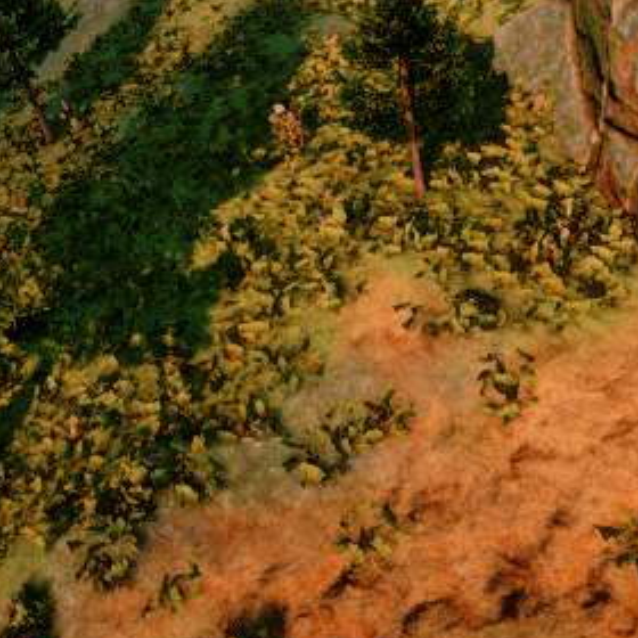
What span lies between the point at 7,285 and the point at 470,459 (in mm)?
5424

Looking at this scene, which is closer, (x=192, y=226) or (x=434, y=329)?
(x=434, y=329)

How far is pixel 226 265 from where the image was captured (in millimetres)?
11091

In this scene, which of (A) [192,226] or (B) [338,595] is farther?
(A) [192,226]

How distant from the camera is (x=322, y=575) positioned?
8379 millimetres

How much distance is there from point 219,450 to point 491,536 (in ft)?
10.1

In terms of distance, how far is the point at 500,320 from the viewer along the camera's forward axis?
9.50 m

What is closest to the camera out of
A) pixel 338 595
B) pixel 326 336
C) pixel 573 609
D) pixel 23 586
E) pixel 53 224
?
pixel 573 609

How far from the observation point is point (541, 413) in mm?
9043

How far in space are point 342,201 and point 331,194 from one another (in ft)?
0.69

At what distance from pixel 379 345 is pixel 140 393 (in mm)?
3399

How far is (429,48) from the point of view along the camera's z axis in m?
9.18

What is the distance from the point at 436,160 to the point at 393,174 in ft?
2.71

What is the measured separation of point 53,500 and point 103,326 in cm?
266

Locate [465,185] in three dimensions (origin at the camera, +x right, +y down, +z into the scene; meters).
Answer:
(2.13, -2.03, 10.81)

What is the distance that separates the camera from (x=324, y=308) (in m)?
9.97

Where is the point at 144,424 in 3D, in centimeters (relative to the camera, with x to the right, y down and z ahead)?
(-231, 129, 984)

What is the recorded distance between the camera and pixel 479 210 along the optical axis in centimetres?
1044

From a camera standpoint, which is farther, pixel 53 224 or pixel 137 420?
pixel 53 224

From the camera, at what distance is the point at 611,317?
944 centimetres

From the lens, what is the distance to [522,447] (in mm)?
8902

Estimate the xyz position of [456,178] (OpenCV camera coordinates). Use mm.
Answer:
(2004, -2136, 10803)

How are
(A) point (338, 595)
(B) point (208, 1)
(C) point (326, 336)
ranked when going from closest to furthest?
(A) point (338, 595)
(C) point (326, 336)
(B) point (208, 1)
